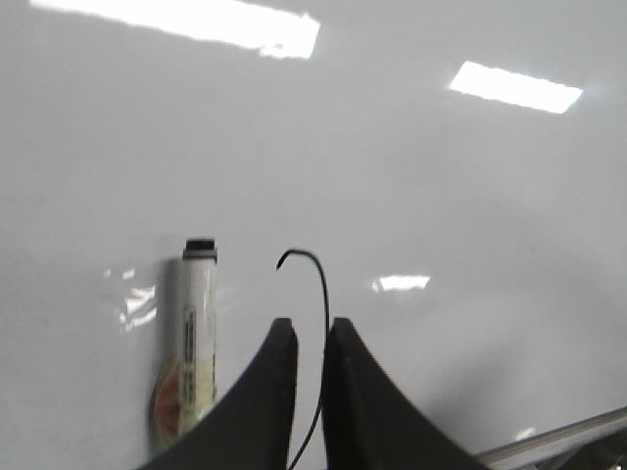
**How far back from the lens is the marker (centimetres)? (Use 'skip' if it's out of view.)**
~22.2 centimetres

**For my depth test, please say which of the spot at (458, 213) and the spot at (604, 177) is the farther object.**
The spot at (604, 177)

